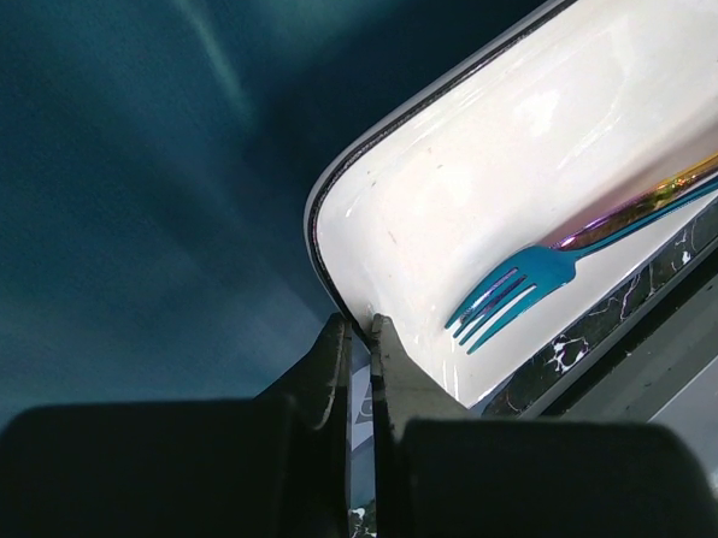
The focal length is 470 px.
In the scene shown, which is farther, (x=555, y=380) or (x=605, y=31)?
(x=555, y=380)

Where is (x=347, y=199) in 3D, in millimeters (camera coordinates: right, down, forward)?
(-3, -22, 145)

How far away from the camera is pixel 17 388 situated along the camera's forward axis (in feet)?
0.47

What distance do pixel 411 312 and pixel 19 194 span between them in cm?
13.1

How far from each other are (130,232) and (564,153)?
164 millimetres

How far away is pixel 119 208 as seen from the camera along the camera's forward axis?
5.23 inches

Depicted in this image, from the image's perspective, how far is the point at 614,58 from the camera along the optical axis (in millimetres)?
177

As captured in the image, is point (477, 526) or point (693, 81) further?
point (693, 81)

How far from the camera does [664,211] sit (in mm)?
219

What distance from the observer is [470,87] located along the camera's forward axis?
14.9 centimetres

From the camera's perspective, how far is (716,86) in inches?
8.40

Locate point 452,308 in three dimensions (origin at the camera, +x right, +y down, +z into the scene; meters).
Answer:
(0.040, 0.017, 0.200)

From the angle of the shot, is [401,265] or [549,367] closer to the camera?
[401,265]

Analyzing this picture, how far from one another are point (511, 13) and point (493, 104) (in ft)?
0.11

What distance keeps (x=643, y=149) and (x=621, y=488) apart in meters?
0.23

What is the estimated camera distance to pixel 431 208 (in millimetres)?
169

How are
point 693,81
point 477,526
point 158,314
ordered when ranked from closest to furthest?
point 477,526 < point 158,314 < point 693,81

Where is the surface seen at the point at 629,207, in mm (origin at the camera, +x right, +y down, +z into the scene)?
(128, -29, 217)

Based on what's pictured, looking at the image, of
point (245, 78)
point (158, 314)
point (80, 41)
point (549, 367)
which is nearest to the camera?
point (80, 41)

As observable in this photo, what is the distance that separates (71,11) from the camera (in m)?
0.11

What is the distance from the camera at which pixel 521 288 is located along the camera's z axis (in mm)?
209

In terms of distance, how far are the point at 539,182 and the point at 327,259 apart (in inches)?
4.04
